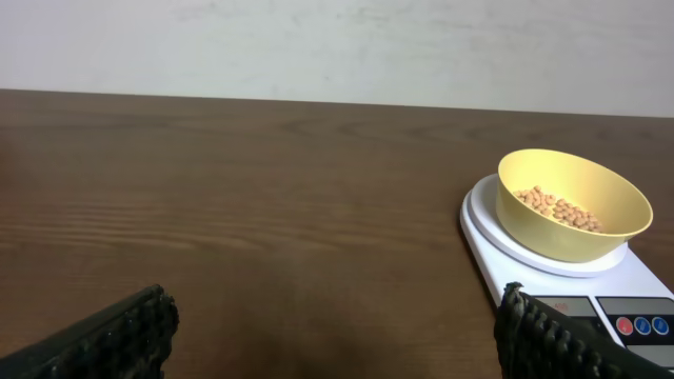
Advance the TCP 30 cm along its approach direction: would it remain short of the scale near [605, 291]? Return a boolean. Answer: False
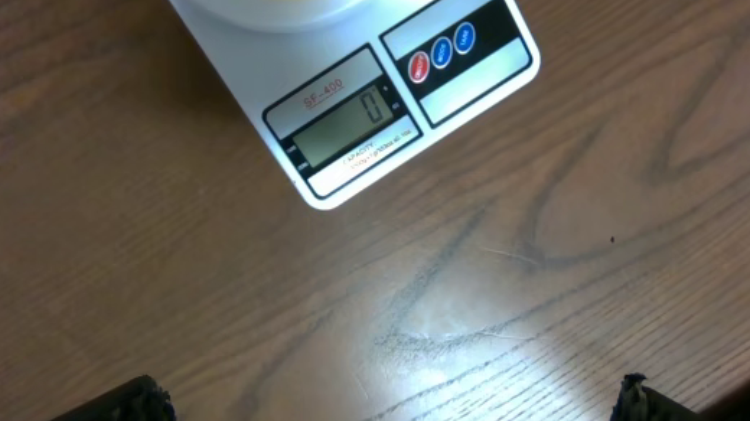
Advance the TCP 13 cm along its approach direction: would it remain short of the scale near [361, 68]? Return a boolean. Answer: True
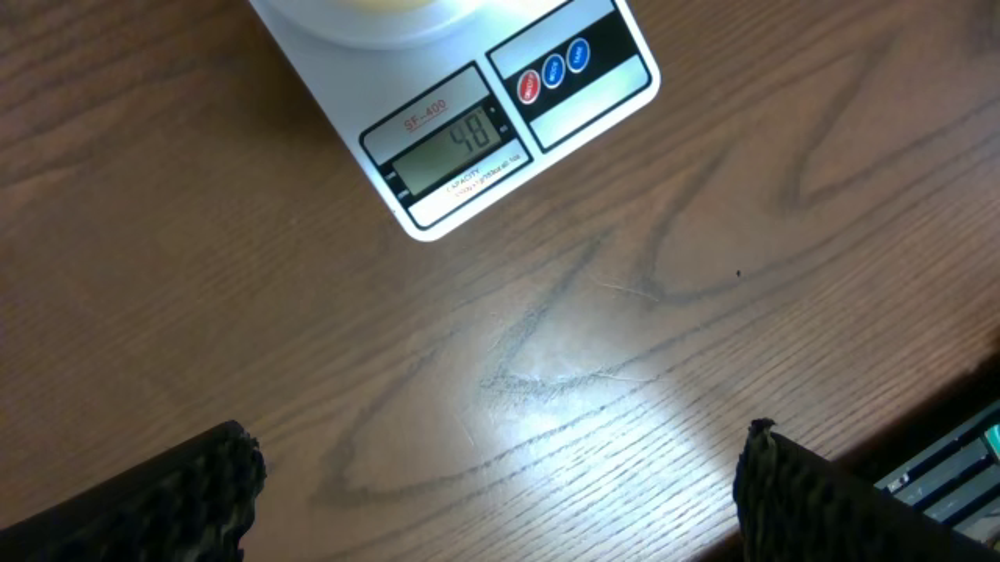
Advance the TCP 30 cm along its approach direction: would it remain short of the scale near [466, 88]? Return a boolean. Answer: False
